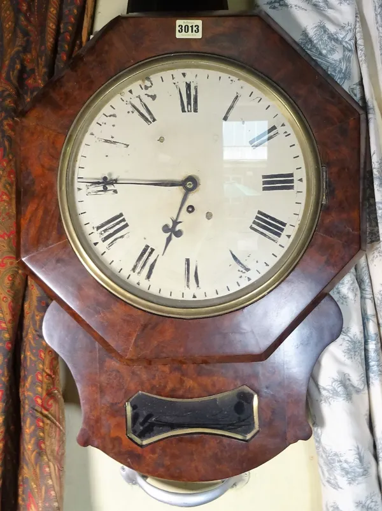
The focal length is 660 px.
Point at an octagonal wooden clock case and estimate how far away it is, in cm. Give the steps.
Location: (190, 235)
Edge pixels: (190, 480), (193, 15)
Apparent size = sqrt((193 - 190)^2 + (480 - 15)^2) = 465 px
True size ≈ 61.0 cm
Distance from the camera = focal length * true size / apparent size = 660 * 61.0 / 465 = 86.6 cm
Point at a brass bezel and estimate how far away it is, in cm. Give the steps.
Location: (191, 305)
Edge pixels: (69, 133), (307, 244)
Apparent size = sqrt((307 - 69)^2 + (244 - 133)^2) = 263 px
True size ≈ 34.4 cm
Distance from the camera = focal length * true size / apparent size = 660 * 34.4 / 263 = 86.3 cm
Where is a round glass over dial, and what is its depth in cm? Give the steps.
Location: (190, 186)
Edge pixels: (76, 121), (303, 249)
Apparent size = sqrt((303 - 76)^2 + (249 - 121)^2) = 261 px
True size ≈ 34.3 cm
Distance from the camera = focal length * true size / apparent size = 660 * 34.3 / 261 = 86.7 cm
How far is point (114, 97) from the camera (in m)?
0.861
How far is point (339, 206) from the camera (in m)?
0.854
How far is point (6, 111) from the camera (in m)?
0.988
